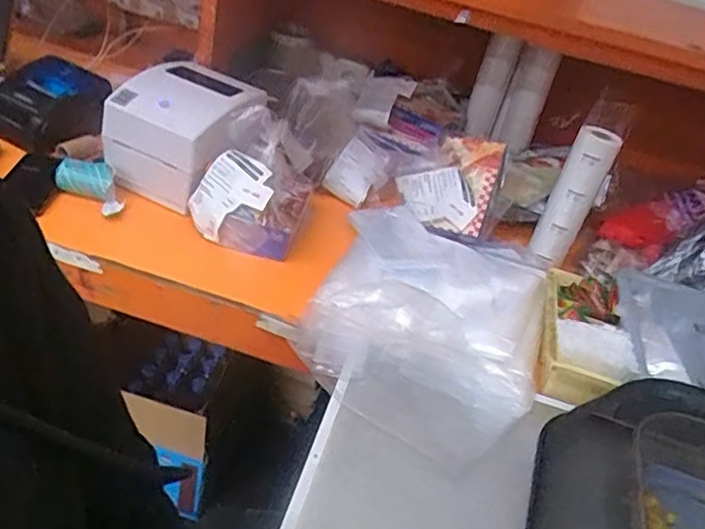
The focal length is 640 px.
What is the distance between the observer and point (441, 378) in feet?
2.586

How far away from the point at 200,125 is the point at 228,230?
0.171m

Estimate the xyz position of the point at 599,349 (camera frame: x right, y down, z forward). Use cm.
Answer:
(30.9, 10.6, 79.7)

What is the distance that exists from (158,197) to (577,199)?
0.666 meters

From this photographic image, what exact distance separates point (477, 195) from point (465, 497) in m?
0.551

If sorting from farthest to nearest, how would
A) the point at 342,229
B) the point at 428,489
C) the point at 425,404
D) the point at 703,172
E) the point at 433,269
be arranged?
1. the point at 703,172
2. the point at 342,229
3. the point at 433,269
4. the point at 425,404
5. the point at 428,489

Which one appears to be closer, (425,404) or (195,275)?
(425,404)

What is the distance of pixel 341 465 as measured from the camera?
665mm

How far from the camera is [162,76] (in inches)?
40.10

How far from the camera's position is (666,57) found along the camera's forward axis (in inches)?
34.37

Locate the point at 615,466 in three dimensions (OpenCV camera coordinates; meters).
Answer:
(0.292, 0.224, 0.705)

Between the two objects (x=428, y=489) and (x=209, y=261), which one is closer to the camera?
(x=428, y=489)

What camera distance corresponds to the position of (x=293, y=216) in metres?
1.022

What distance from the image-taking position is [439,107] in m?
1.322

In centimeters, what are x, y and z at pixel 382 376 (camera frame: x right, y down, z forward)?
(3.6, 13.7, 77.9)

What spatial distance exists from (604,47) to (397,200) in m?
0.428

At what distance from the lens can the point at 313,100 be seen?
1.069 metres

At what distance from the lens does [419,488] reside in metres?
0.661

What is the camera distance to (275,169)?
103.2 centimetres

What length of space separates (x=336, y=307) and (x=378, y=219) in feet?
1.045

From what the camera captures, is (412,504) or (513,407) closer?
(412,504)

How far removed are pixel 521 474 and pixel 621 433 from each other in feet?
0.559

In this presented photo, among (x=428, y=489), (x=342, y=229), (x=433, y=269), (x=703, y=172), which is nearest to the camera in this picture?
(x=428, y=489)
